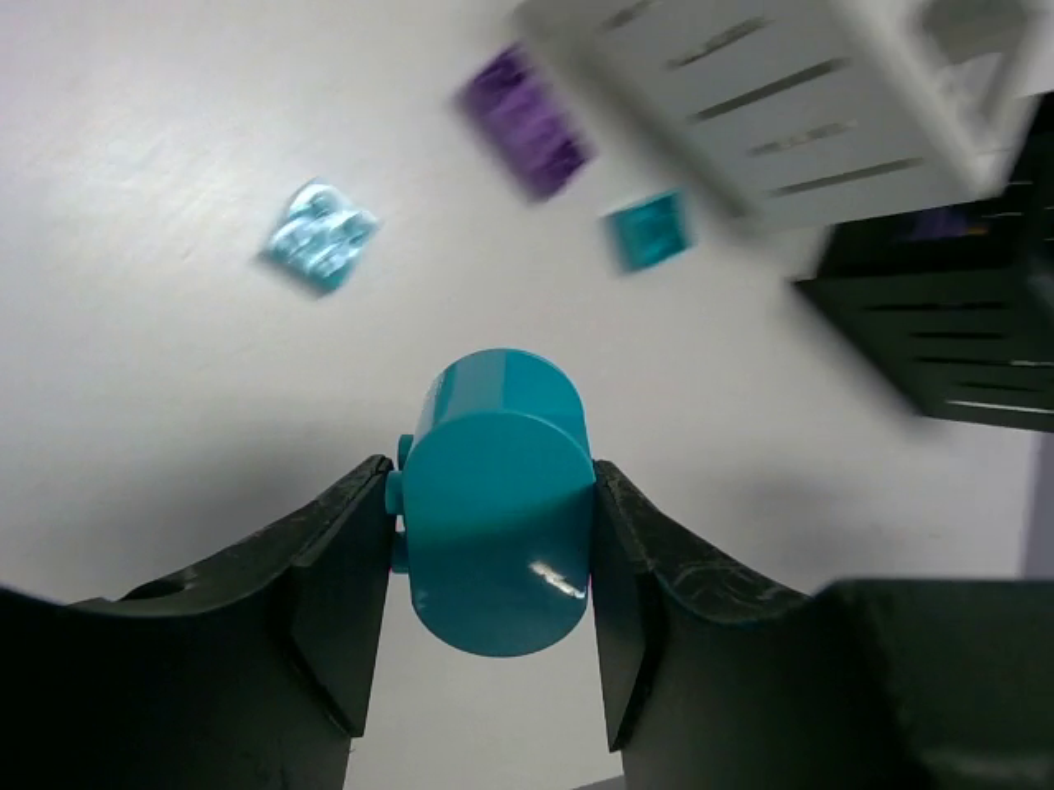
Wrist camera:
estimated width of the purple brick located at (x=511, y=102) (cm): 3.2
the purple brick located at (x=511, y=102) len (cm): 6.2
